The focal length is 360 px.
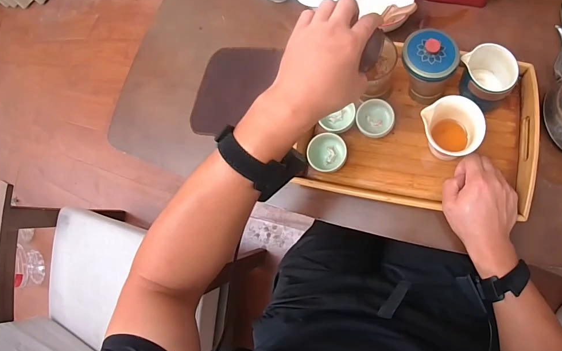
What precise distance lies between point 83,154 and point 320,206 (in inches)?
54.42

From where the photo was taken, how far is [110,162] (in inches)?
55.87

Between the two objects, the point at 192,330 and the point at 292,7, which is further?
the point at 292,7

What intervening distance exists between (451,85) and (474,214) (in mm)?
205

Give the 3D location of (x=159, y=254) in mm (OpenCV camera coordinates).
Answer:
(-119, 78, 326)

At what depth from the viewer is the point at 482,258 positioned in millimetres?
376

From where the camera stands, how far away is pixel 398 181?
490 mm

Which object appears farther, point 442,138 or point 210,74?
point 210,74

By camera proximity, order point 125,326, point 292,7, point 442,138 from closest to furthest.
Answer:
point 125,326 < point 442,138 < point 292,7

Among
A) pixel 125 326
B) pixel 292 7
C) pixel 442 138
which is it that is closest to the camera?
pixel 125 326

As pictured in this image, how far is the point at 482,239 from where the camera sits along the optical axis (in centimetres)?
38.1

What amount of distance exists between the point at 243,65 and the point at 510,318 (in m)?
0.587

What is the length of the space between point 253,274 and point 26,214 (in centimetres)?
83.1

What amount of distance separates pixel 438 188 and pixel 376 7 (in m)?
0.316

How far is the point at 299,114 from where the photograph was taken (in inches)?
13.15

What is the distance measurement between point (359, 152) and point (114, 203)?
3.958ft

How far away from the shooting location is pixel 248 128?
343 millimetres

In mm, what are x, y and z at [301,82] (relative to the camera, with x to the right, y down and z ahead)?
(19, -91, 341)

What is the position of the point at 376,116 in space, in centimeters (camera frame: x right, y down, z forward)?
(14.0, -8.6, 50.5)

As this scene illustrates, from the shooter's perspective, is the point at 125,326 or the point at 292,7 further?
the point at 292,7

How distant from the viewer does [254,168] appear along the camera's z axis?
13.14 inches

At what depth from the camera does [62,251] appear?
95.3 cm

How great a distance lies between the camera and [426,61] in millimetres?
392
